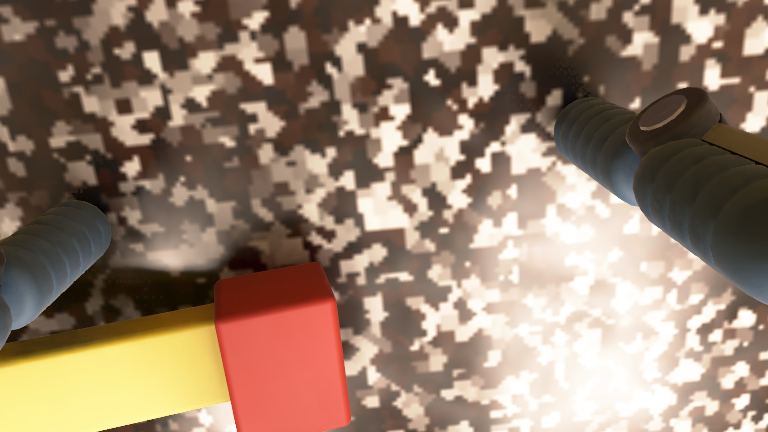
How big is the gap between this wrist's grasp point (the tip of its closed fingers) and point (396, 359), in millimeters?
19

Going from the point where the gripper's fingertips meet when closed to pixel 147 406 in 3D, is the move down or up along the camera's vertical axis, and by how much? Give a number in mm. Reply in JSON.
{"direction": "down", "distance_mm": 21}

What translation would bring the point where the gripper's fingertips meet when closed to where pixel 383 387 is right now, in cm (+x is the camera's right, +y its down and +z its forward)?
(0.6, 2.3, 0.9)

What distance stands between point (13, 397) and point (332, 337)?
7.3cm

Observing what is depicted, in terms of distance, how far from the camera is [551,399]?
17.7 cm

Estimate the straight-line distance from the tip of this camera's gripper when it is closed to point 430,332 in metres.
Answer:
0.020

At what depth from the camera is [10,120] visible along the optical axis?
14.6 cm

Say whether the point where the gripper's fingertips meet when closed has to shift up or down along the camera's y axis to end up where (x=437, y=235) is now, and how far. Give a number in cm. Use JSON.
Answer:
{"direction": "up", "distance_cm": 1.9}

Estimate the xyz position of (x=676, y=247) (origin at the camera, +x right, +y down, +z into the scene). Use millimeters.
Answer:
(75, 8, 162)

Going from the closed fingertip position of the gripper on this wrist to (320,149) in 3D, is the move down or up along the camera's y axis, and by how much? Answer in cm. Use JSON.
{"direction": "up", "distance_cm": 4.0}

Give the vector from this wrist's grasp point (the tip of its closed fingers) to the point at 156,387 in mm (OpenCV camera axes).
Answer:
(-48, 17, -16)

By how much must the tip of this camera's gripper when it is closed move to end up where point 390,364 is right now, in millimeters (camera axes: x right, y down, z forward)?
(8, 16, 6)

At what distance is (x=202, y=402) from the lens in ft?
0.503

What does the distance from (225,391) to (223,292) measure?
26 mm

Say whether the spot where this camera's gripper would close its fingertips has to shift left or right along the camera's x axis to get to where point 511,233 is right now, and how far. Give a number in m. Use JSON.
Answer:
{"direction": "right", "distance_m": 0.039}

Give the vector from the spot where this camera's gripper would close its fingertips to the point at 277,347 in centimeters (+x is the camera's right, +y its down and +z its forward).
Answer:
(-1.7, 0.5, -2.5)

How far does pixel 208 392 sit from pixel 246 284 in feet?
0.094

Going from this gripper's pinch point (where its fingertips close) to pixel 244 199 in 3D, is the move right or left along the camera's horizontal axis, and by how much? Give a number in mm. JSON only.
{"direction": "left", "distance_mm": 28}

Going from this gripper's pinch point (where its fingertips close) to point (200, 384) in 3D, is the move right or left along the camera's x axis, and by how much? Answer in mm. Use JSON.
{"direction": "left", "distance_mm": 38}

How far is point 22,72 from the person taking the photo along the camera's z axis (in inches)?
5.59
